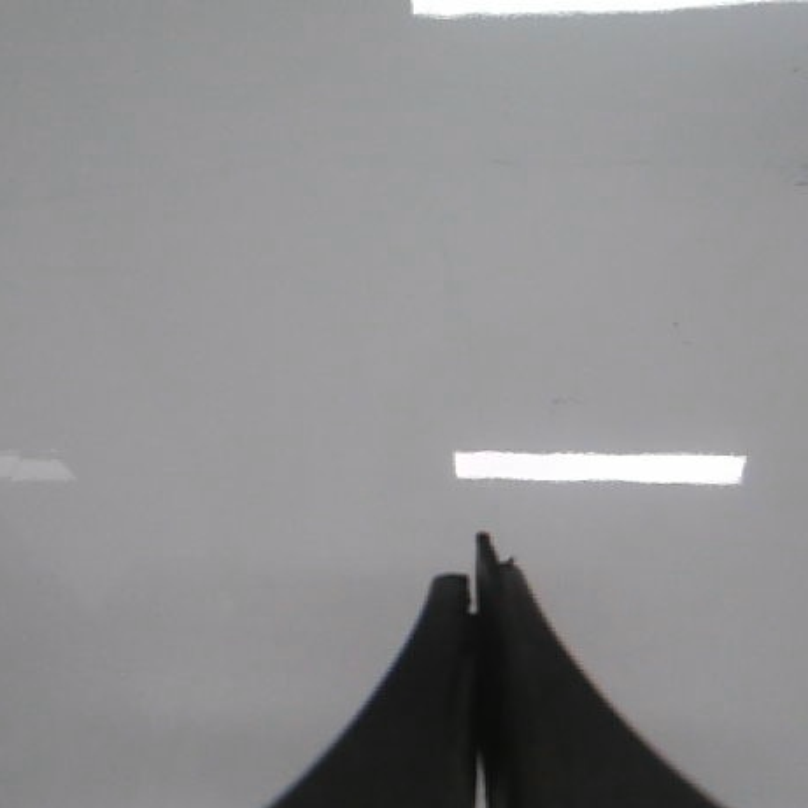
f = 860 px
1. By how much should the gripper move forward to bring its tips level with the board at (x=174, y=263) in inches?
10.0 inches
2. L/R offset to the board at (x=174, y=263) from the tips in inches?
left: 4.8 inches
